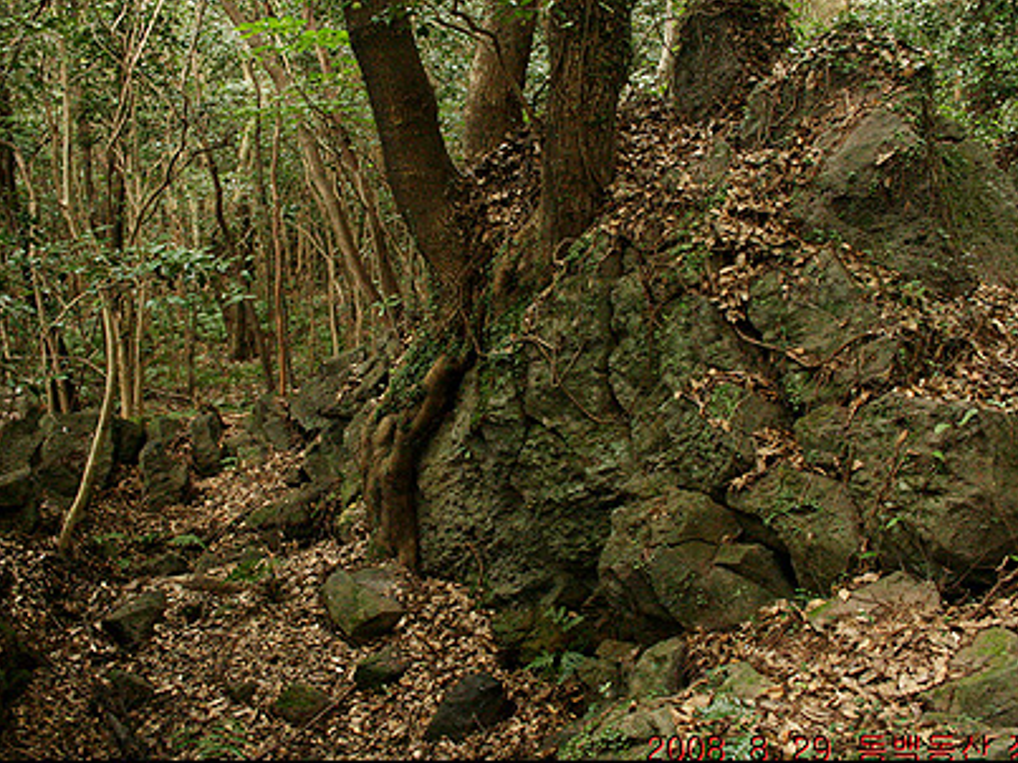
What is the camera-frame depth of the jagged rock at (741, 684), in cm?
427.1
